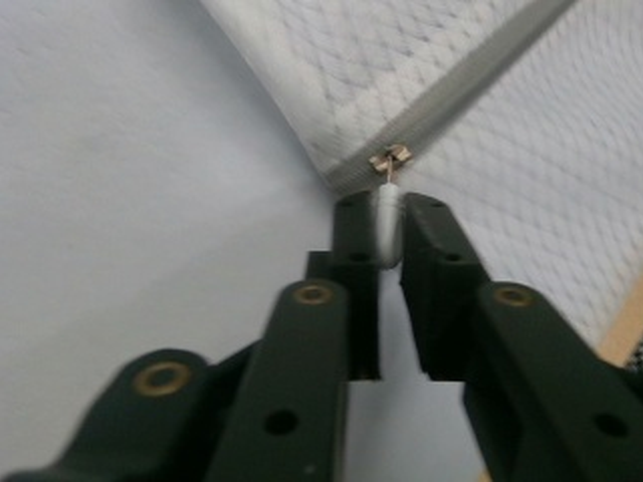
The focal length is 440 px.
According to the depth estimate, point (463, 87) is 14 centimeters from the camera.
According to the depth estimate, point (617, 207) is 15 centimeters from the camera.
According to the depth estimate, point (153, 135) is 12 centimeters from the camera.
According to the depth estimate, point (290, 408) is 5 centimeters from the camera.
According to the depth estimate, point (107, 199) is 11 centimeters from the camera.
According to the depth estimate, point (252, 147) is 12 centimeters from the camera.
